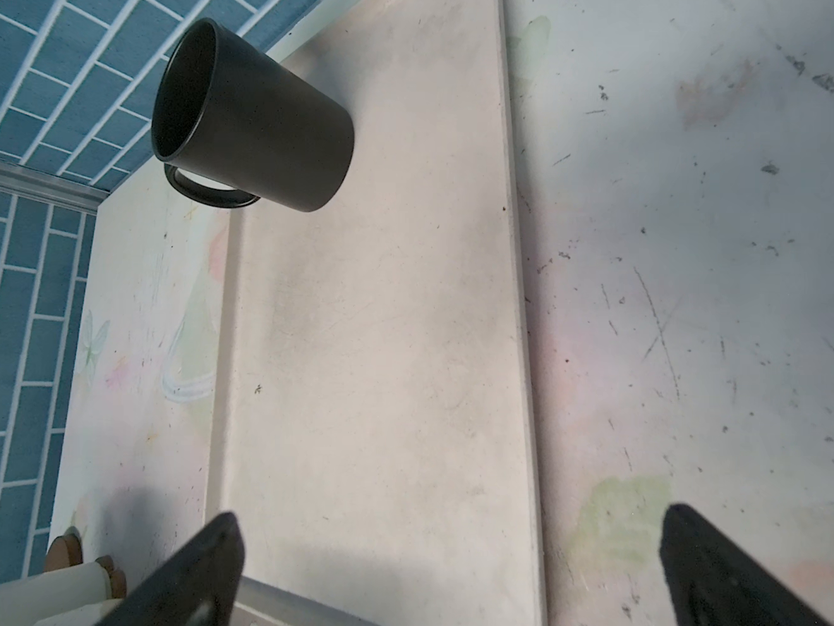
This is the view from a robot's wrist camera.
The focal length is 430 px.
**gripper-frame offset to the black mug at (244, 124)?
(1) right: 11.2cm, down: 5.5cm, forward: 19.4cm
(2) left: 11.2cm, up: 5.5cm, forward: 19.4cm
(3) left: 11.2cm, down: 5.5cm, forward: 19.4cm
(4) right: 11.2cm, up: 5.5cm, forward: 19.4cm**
(2)

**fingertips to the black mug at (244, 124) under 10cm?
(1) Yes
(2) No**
(2)

